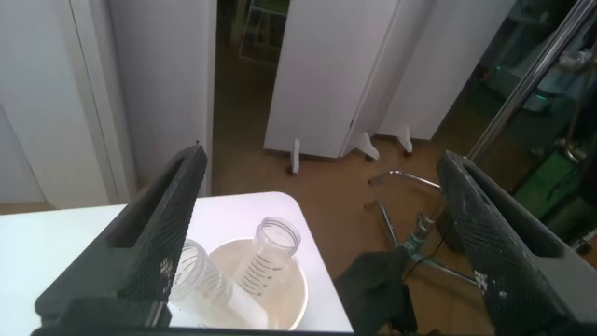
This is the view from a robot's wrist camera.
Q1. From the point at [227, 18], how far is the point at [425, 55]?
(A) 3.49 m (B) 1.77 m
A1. B

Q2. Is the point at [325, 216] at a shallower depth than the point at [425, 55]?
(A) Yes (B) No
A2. A

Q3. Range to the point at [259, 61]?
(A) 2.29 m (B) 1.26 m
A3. A

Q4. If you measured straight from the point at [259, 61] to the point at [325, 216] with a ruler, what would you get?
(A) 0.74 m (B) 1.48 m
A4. B

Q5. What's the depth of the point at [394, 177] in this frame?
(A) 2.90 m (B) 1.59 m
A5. B

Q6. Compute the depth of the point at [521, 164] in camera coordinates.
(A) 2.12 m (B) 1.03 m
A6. A

